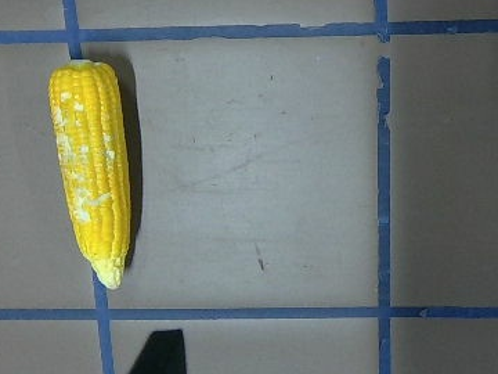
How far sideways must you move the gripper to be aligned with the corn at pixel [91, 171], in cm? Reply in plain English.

The side-to-side move that centers the gripper on the corn at pixel [91, 171] is 18.4cm left.

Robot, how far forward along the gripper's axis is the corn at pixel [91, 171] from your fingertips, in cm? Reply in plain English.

Measured along the approach axis, the fingertips are short of the corn at pixel [91, 171] by 30.2cm.

